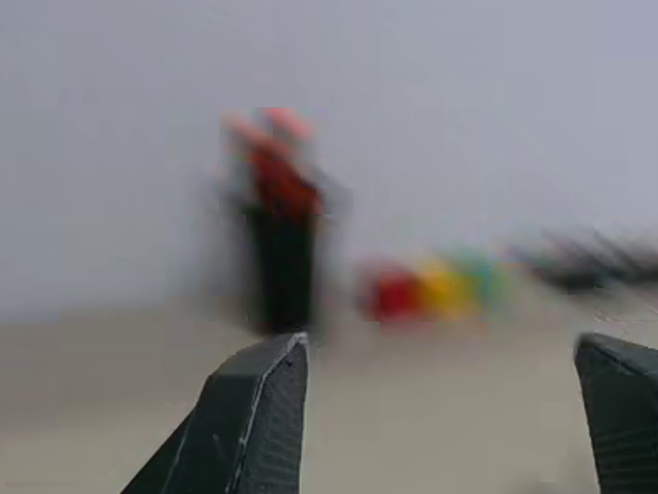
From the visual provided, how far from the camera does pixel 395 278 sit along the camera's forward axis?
2.046 ft

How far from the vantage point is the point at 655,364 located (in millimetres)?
79

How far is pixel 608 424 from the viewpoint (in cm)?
8.8

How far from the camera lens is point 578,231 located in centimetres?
80.1

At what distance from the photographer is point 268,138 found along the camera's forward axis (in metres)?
0.554

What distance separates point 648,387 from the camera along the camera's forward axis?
0.074 metres

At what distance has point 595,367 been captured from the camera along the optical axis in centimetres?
9.6

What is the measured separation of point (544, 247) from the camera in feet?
2.534
